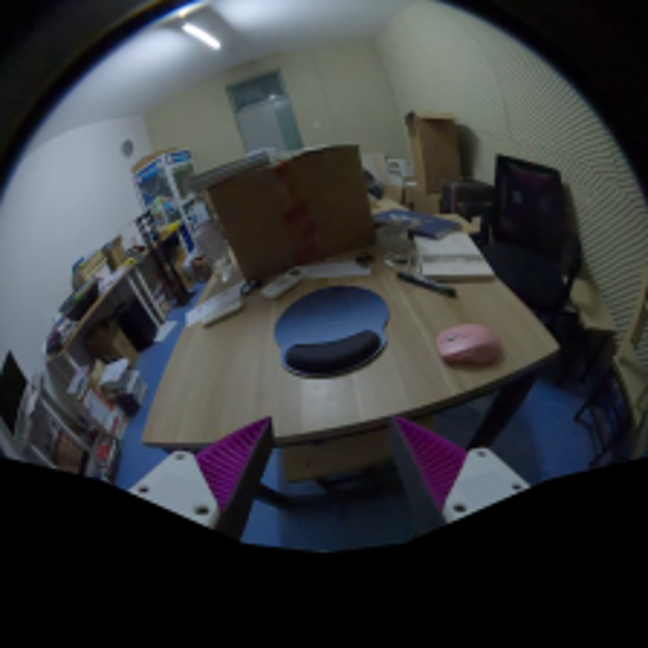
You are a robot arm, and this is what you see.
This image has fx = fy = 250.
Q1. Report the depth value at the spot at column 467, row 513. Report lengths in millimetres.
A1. The camera's distance to the spot at column 467, row 513 comes out to 53 millimeters.

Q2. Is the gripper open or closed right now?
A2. It is open.

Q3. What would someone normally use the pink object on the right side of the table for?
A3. It looks like a computer mouse, used to move the pointer and click on a screen.

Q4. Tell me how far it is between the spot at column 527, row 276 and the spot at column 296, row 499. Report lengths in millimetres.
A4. The distance separating the spot at column 527, row 276 and the spot at column 296, row 499 is roughly 1402 millimeters.

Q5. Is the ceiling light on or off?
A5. The ceiling light is on.

